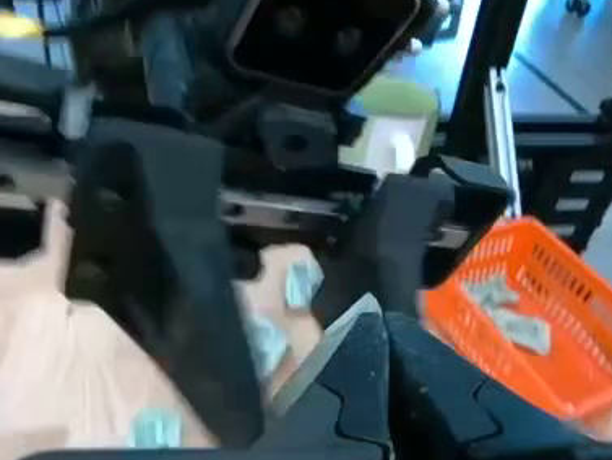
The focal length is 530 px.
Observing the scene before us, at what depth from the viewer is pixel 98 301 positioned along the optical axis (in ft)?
0.489

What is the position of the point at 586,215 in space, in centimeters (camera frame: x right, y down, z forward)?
(37.0, -1.9, 67.3)

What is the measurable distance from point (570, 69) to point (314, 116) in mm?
3187

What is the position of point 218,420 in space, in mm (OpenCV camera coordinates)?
(-18, 39, 109)

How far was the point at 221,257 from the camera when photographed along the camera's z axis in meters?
0.121

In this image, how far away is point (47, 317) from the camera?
0.376 m

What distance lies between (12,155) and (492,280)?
0.379 meters

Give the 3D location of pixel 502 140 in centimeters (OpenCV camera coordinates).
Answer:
(20.3, -9.2, 53.4)

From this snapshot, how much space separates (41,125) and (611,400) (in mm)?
318

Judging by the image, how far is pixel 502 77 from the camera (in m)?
0.542

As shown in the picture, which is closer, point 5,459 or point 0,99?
point 0,99

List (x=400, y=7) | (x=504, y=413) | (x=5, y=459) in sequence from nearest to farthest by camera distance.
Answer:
(x=504, y=413), (x=400, y=7), (x=5, y=459)

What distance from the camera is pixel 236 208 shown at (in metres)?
0.164

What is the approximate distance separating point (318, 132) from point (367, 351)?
0.318 ft

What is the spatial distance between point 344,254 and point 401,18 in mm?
71

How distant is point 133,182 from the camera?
12.5 centimetres

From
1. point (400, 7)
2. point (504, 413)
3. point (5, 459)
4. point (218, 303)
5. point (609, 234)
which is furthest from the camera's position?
point (609, 234)

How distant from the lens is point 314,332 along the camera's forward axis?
0.384m

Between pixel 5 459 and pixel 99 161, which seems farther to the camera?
pixel 5 459

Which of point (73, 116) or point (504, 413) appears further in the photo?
point (73, 116)

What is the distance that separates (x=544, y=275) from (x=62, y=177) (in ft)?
1.210

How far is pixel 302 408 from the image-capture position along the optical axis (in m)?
0.067

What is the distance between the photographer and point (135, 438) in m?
0.308
